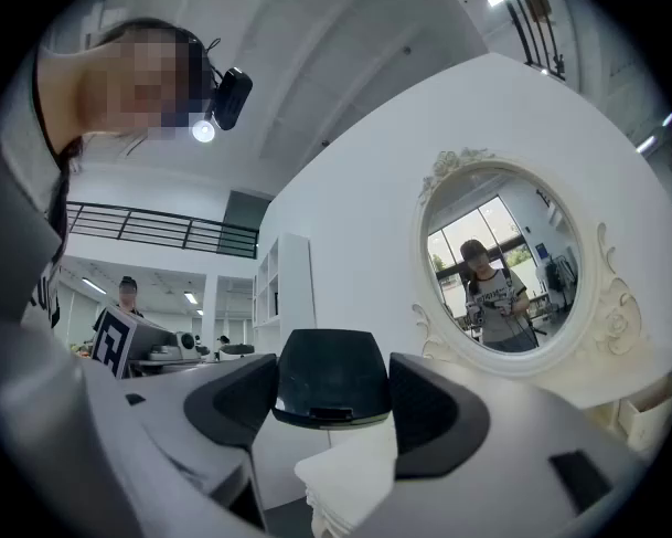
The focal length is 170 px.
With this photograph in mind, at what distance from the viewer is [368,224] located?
2.635ft

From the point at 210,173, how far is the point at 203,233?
156.0cm

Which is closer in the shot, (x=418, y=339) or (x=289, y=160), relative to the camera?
(x=418, y=339)

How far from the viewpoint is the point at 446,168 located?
1.449 feet

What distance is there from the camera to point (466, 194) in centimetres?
43.8

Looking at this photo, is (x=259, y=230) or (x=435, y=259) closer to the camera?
(x=435, y=259)

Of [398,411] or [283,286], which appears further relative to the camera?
[283,286]

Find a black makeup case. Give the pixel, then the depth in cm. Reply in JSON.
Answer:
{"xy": [330, 379], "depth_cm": 9.1}

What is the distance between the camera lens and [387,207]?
2.326ft

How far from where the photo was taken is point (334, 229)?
1.053 metres

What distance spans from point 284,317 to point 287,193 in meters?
1.866

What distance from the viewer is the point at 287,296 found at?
105.8 centimetres

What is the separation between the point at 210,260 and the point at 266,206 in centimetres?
206.6

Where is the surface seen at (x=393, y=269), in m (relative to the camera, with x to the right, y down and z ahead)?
(0.232, 0.000, 0.651)

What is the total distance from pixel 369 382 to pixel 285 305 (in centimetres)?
101.2

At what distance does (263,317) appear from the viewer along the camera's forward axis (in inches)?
55.47

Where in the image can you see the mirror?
(501, 264)

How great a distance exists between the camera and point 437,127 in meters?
0.495

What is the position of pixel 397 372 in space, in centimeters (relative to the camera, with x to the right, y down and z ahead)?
(3.8, 6.3, 8.9)
